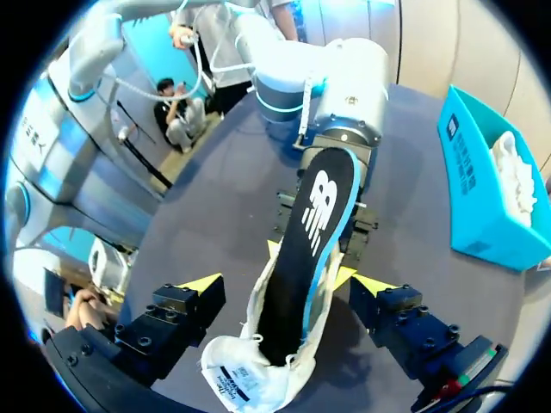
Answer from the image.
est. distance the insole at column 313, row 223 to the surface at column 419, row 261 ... 9 inches
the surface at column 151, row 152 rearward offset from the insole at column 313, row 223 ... 59 inches
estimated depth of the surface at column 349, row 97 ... 7 inches
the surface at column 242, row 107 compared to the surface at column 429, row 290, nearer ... The surface at column 429, row 290
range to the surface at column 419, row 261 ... 9 inches
